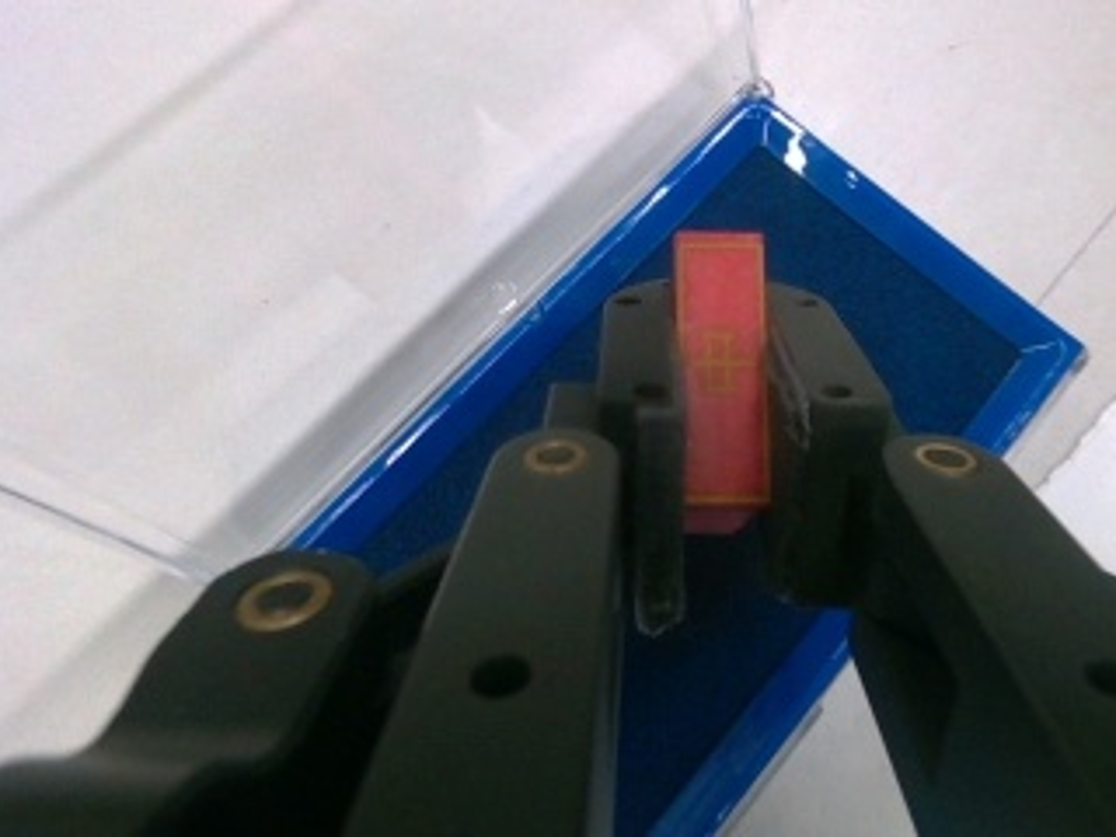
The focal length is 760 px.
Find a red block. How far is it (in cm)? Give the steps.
Location: (720, 256)
Edges: (720, 234), (726, 531)
Size in the image = sqrt((726 - 720)^2 + (531 - 234)^2) = 297 px
Real size: about 4.1 cm
Depth = focal length * real size / size in the image = 760 * 4.1 / 297 = 10.5 cm
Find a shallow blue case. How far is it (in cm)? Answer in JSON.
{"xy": [971, 357], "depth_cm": 14.3}
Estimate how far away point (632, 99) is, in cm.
17.0
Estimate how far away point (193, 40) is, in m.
0.167
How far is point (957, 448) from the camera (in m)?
0.082
